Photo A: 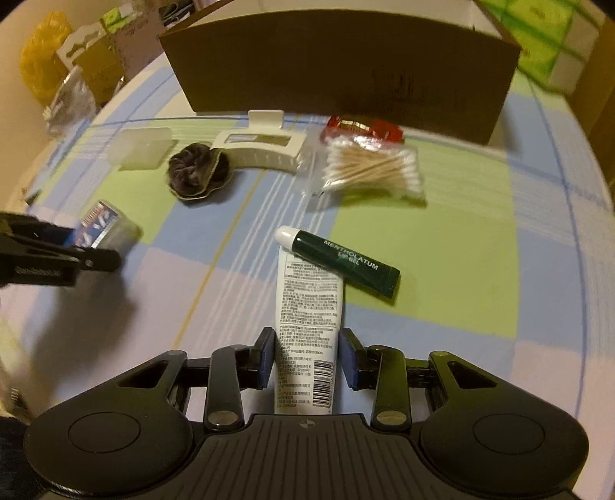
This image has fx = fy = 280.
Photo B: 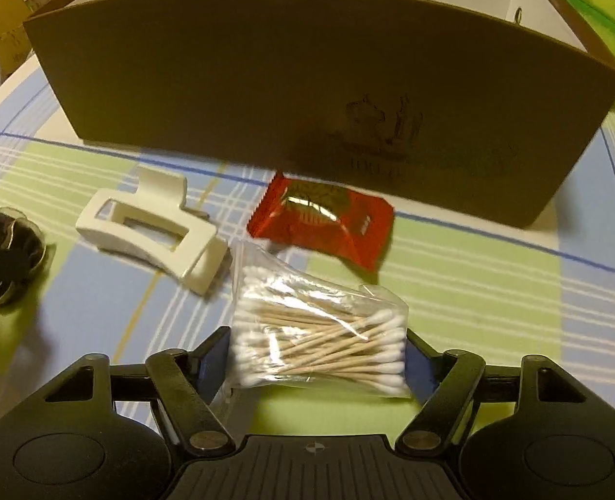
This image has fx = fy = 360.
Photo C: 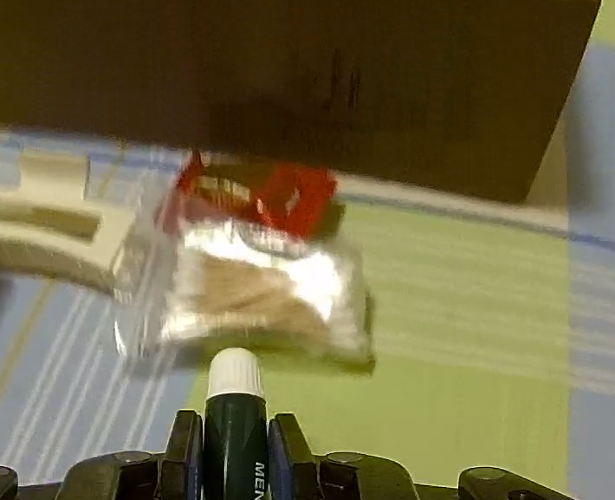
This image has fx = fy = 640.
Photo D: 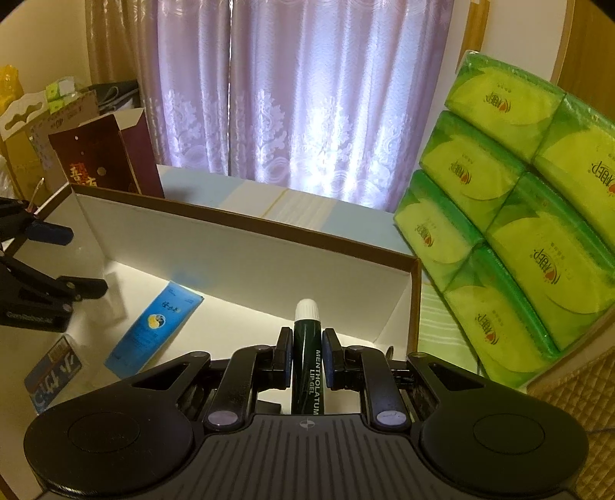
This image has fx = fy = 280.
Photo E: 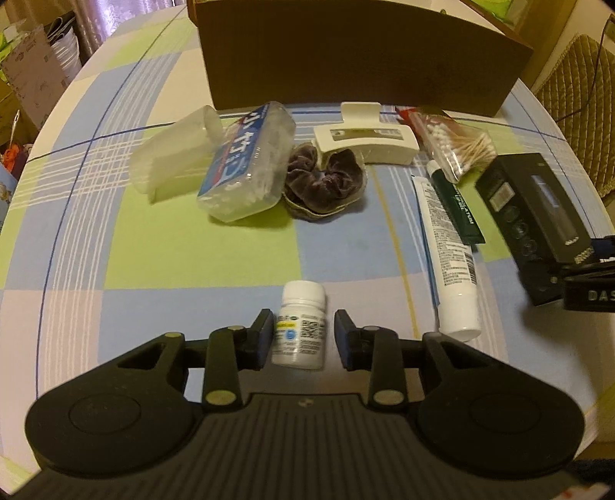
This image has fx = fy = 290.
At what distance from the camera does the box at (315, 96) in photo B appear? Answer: 15.3 centimetres
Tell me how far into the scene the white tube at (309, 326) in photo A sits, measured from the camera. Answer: 13.7 centimetres
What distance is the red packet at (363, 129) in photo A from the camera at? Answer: 21.0 centimetres
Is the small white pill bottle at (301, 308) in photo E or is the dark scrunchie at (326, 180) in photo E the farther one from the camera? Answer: the dark scrunchie
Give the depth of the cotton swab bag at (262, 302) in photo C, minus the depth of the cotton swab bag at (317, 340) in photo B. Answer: 11.6 centimetres
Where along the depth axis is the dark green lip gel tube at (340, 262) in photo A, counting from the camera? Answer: 16.0 centimetres
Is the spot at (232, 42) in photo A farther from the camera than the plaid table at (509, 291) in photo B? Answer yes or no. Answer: yes
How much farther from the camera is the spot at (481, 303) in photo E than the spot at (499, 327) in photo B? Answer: 3.6 centimetres
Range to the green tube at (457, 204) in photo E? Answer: 20.1 centimetres
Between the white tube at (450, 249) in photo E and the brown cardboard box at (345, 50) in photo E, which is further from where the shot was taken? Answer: the brown cardboard box
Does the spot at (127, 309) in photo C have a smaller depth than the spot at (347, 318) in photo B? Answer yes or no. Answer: no
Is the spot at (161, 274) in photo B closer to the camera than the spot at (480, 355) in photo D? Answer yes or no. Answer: yes
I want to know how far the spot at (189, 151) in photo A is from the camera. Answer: 21.7 centimetres
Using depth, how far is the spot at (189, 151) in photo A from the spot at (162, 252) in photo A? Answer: 8.9 centimetres
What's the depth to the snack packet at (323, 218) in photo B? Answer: 16.6 centimetres
